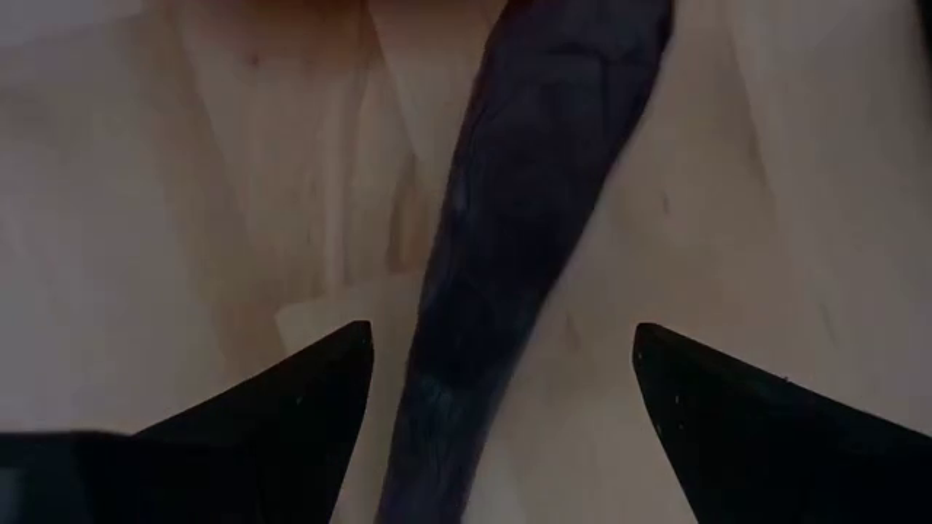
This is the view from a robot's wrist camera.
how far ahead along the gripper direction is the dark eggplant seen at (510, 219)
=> Looks like 2.5 cm.
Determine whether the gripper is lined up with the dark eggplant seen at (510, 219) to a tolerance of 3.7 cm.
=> Yes
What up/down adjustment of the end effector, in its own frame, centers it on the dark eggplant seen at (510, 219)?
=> The gripper should go 2.5 cm up.
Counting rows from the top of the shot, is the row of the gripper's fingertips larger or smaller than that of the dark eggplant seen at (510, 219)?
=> The row number is larger for the gripper's fingertips.
